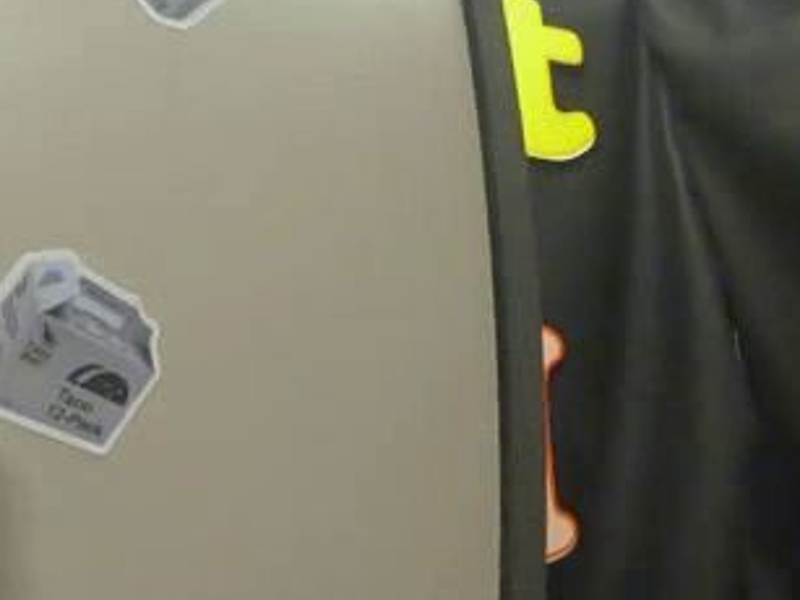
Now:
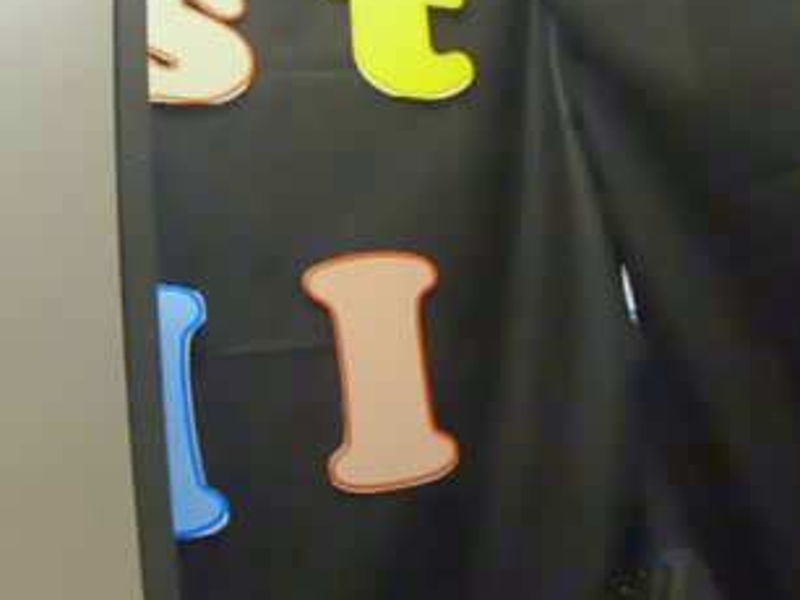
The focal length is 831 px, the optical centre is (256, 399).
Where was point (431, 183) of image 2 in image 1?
[556, 250]
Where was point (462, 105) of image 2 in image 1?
[582, 169]
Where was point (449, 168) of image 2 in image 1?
[572, 234]
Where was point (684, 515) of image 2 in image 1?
[789, 591]
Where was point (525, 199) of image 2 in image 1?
[638, 271]
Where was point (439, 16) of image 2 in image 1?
[560, 72]
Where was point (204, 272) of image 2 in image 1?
hidden
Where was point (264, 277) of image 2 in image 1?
hidden
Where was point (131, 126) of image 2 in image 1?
[506, 186]
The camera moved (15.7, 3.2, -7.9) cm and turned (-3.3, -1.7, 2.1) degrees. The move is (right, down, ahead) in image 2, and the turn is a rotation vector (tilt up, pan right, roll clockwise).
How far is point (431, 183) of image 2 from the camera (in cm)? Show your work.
Match in image 1: (556, 250)
Lens distortion: too large to triangulate
Estimated depth ≈ 99.9 cm
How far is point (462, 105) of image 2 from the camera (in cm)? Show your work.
Match in image 1: (582, 169)
Lens distortion: too large to triangulate
Estimated depth ≈ 100.9 cm
